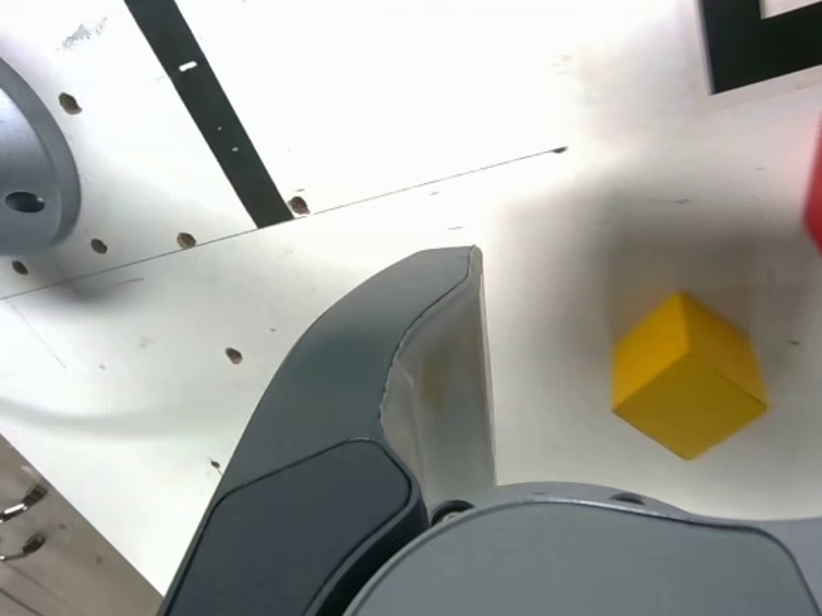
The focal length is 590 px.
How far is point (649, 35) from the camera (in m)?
0.185
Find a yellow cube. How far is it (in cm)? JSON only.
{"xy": [687, 376], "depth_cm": 20.5}
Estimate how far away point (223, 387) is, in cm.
32.2
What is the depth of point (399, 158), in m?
0.225
